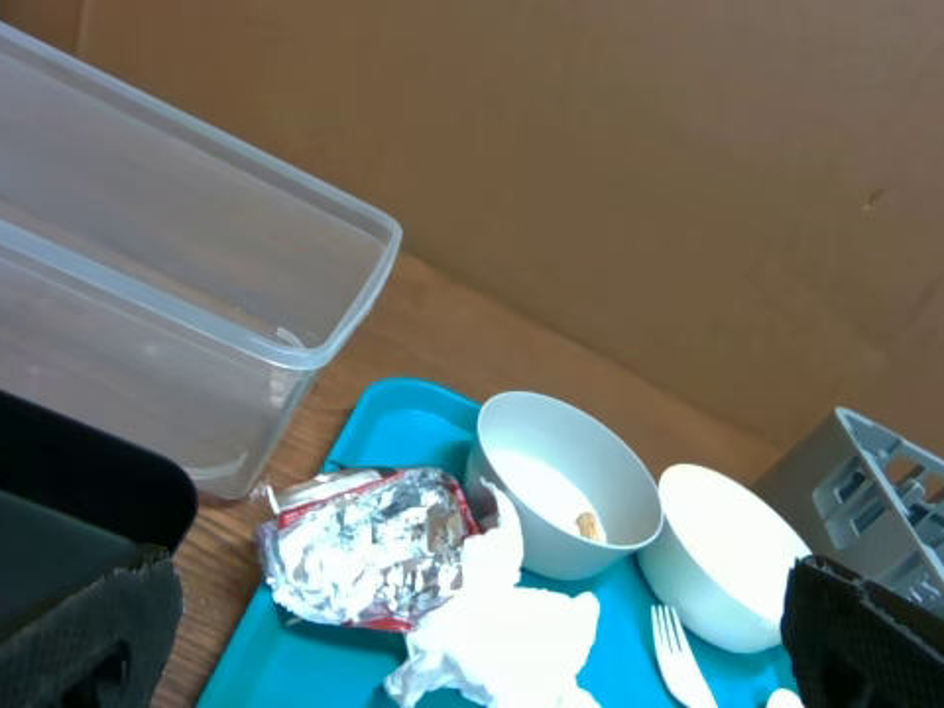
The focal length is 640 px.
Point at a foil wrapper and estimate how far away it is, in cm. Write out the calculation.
Position in the image: (366, 539)
Edges: (260, 549), (459, 549)
Size in pixels = 459 − 260 = 199 px
Physical size ≈ 8.5 cm
Depth = focal length × physical size / size in pixels = 640 × 8.5 / 199 = 27.3 cm
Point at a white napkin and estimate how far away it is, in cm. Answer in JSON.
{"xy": [502, 642], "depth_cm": 26.6}
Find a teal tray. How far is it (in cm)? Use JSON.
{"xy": [299, 665], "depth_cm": 24.6}
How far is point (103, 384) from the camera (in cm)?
25.7
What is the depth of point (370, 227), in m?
0.387
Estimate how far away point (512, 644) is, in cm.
26.7
